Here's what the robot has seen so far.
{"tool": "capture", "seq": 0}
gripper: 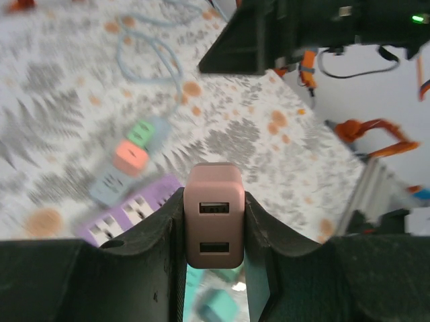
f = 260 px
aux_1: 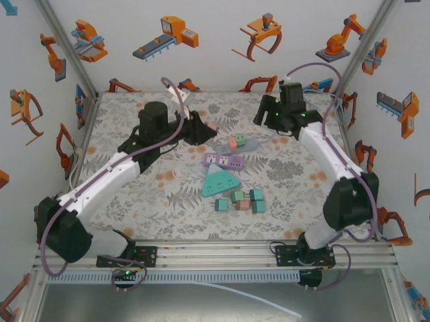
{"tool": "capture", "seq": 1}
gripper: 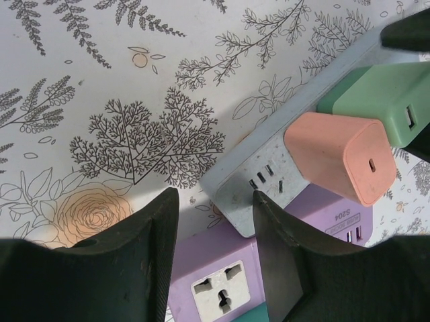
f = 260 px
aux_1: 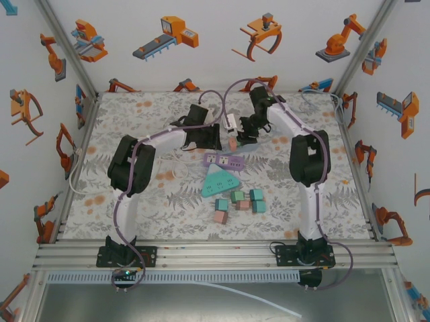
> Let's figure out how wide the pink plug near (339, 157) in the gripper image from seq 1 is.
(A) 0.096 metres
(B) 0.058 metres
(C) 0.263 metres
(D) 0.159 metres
B
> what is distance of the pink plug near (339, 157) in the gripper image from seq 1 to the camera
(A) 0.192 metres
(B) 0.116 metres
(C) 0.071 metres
B
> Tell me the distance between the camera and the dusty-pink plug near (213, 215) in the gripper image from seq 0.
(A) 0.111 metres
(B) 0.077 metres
A
